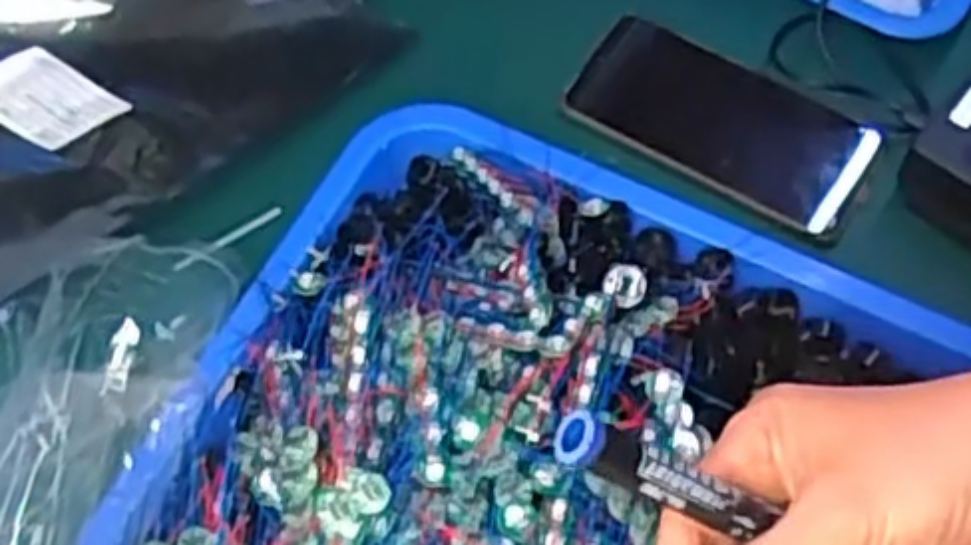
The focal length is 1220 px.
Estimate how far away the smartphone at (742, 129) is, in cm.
65.1
